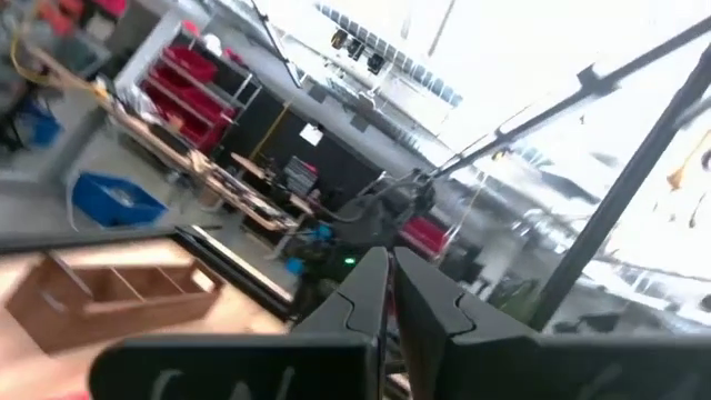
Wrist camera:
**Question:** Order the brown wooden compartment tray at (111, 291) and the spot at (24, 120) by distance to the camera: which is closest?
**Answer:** Pretty sure it's the brown wooden compartment tray at (111, 291).

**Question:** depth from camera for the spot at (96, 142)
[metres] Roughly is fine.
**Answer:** 2.72 m from the camera.

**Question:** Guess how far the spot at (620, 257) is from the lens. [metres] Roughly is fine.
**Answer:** Approximately 3.85 m.

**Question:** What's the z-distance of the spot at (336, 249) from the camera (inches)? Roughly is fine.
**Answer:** Its depth is about 21 in.

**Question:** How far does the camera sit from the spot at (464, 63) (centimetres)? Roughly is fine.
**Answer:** Somewhere near 371 cm.

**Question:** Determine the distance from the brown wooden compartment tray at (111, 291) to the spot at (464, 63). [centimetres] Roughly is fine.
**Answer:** Roughly 389 cm.

